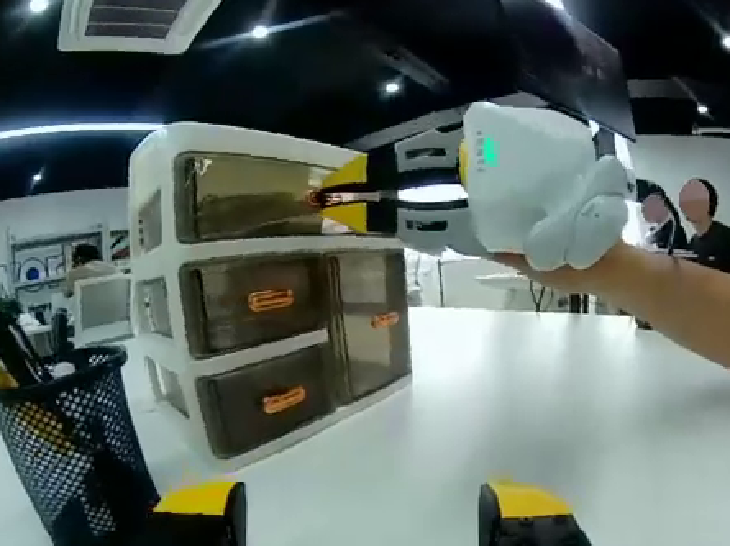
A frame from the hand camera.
What's the z-distance of the white table @ (x=570, y=430) from the camera in cm? Leave out the unit. 20.1
I'd like the distance from the camera to the point at (x=492, y=192). (in cm) Leave out the unit. 13.8
Depth-wise, the point at (x=387, y=50) or the point at (x=445, y=174): which comes first? point at (x=445, y=174)
Work out how far the point at (x=469, y=194) is from the camera's viewpoint. (in cm) Leave out the unit. 14.5
Which is nearer in depth, the point at (x=145, y=282) or the point at (x=266, y=105)? point at (x=145, y=282)
